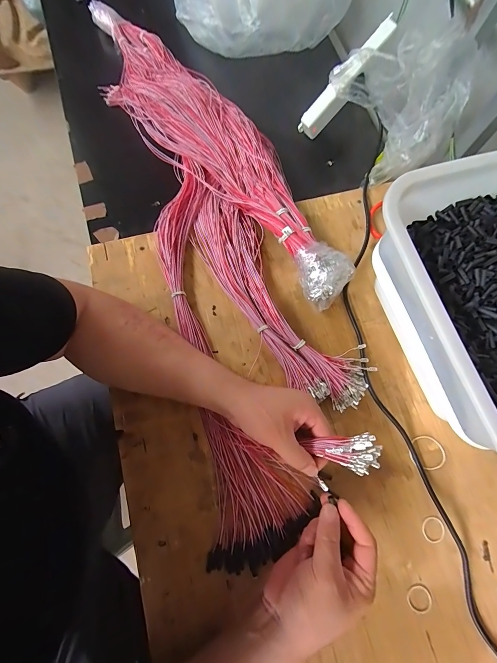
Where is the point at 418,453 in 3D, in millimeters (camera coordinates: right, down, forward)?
(228, 167, 400)

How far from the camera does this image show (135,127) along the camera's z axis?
1.875 feet

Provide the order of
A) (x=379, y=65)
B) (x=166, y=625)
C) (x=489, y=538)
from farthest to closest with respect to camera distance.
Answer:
(x=379, y=65) → (x=489, y=538) → (x=166, y=625)

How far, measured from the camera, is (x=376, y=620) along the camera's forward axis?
0.336 m

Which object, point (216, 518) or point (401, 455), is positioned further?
point (401, 455)

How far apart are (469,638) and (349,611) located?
0.208m

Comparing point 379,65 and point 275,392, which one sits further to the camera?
point 379,65

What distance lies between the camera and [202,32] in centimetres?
64.2

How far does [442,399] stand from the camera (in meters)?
0.420

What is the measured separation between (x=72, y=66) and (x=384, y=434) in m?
0.871

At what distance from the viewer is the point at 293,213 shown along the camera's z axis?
1.529 feet

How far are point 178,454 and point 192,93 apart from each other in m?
0.637

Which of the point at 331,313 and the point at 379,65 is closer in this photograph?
the point at 331,313

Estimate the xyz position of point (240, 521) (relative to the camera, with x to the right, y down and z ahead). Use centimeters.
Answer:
(-1.0, 23.7, 35.8)

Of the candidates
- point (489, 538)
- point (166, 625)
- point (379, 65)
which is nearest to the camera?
point (166, 625)

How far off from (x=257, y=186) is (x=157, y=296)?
23.7 cm

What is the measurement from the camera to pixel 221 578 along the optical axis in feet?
1.121

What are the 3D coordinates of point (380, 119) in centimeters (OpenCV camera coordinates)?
(23.1, -37.2, 55.2)

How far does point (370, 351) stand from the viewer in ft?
1.437

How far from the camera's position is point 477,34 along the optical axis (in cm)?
42.0

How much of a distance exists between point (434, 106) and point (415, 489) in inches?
21.18

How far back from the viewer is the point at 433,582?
35.4cm

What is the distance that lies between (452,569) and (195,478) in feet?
1.105
